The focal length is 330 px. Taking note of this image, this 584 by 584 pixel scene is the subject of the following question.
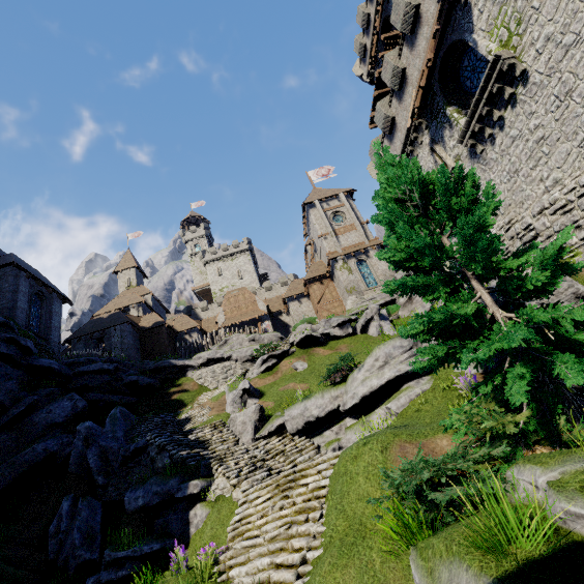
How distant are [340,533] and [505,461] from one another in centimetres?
357

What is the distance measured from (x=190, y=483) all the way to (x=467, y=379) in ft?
35.0

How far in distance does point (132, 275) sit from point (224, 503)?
48857 mm

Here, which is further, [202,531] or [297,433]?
[297,433]

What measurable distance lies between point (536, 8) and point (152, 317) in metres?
41.1

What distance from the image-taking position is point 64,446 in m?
20.5

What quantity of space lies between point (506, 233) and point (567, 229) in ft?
34.6

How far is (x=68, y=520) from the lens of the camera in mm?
15498

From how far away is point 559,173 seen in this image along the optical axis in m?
12.7

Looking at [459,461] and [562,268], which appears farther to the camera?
[562,268]

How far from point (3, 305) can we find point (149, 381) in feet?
39.6

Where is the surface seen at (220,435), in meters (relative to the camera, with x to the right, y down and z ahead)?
(-3.70, 7.30, 17.14)

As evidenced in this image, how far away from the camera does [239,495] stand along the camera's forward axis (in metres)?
11.8

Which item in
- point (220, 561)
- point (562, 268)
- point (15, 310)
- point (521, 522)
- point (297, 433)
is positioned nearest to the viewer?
point (521, 522)

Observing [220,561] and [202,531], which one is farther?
[202,531]

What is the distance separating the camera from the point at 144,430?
1934cm

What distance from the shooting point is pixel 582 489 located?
376 cm

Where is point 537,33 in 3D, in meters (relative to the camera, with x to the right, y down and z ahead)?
(8.78, -9.26, 11.75)

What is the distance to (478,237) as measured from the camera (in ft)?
20.7

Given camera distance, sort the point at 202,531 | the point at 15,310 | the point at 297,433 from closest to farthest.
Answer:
the point at 202,531
the point at 297,433
the point at 15,310

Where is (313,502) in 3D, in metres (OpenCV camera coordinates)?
(0.52, 5.20, 8.42)

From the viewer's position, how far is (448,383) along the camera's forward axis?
33.6 ft

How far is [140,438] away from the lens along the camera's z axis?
18.3 meters
